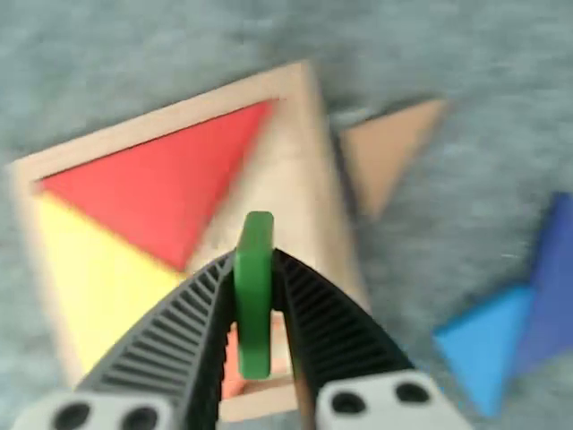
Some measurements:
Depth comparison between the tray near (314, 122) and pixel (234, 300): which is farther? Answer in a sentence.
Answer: I think the tray near (314, 122).
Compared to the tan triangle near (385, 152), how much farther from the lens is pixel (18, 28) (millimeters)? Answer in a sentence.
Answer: Pixel (18, 28) sits 28 millimetres further back.
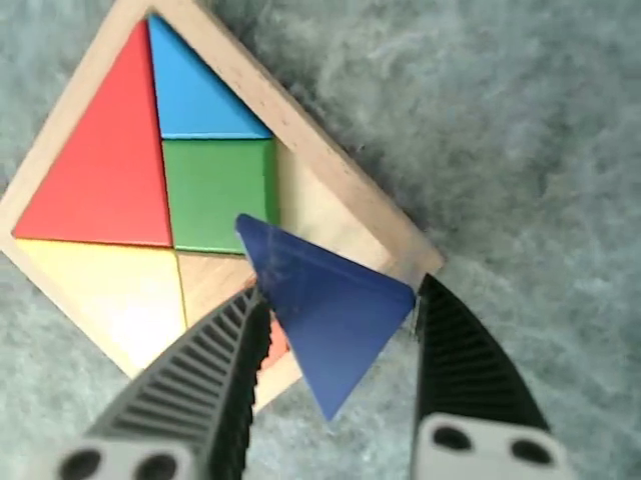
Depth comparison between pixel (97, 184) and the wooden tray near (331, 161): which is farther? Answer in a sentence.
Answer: I think pixel (97, 184).
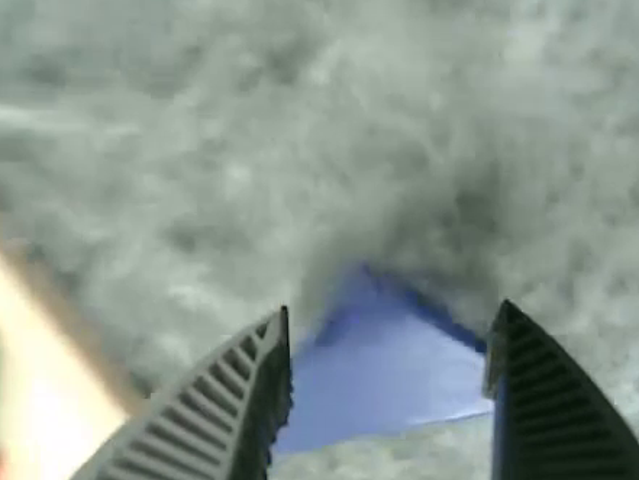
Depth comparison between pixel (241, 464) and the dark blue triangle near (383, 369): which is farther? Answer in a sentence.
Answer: I think the dark blue triangle near (383, 369).
